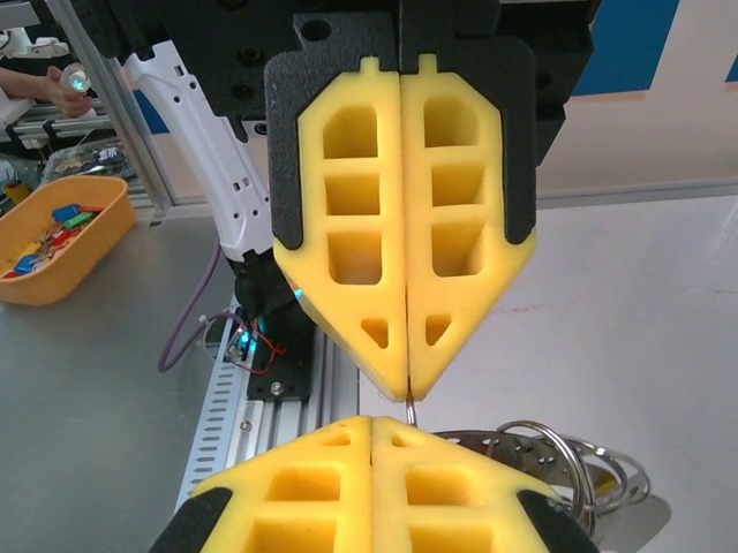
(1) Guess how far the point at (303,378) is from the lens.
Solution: About 50.4cm.
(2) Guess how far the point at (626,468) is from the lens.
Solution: About 41.0cm.
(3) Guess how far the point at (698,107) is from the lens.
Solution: About 69.4cm.
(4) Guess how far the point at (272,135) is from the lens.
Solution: About 8.7cm.
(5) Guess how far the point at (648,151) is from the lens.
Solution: About 74.7cm.
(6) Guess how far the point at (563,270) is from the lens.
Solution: About 59.8cm.
